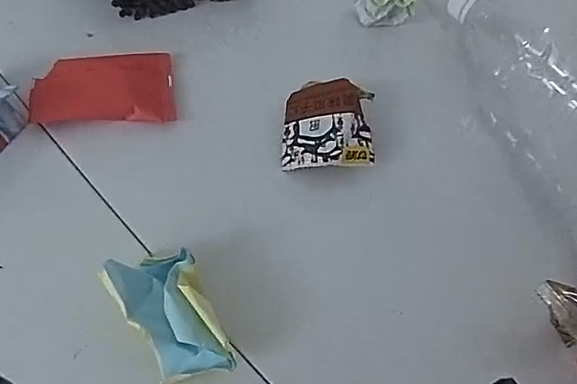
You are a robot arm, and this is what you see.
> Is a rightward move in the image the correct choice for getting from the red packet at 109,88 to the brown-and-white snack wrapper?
Yes.
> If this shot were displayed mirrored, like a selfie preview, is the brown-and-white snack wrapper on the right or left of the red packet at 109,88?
Left.
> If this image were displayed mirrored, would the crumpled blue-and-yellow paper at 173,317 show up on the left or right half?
Right.
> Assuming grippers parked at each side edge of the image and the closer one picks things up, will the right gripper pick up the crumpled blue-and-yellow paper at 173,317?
No.
